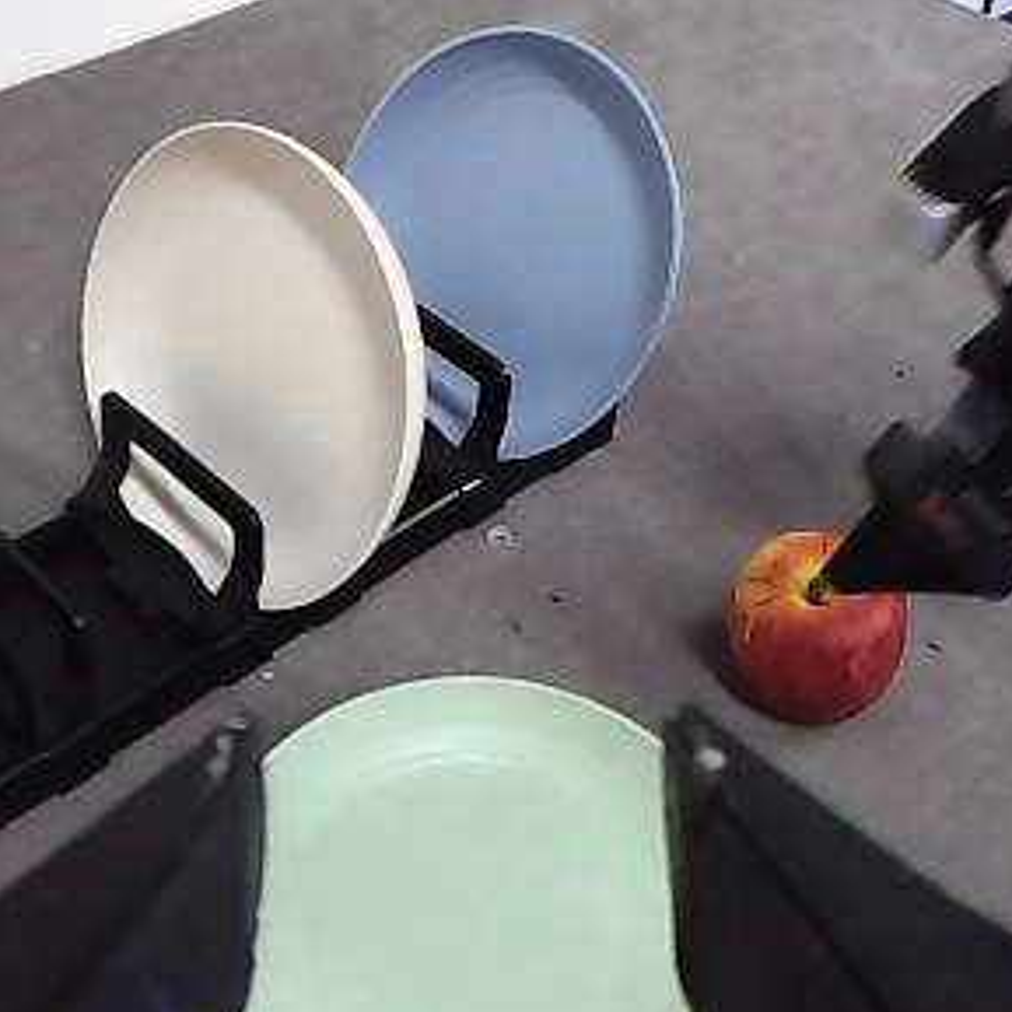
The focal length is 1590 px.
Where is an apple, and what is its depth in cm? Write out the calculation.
Location: (817, 649)
Opposite edges: (743, 566), (880, 696)
Size in the image = sqrt((880 - 743)**2 + (696 - 566)**2) = 189 px
Actual size ~ 7.4 cm
Depth = focal length * actual size / size in the image = 1590 * 7.4 / 189 = 62.3 cm
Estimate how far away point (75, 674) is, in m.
0.627
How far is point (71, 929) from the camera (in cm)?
9.3
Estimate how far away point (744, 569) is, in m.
0.722
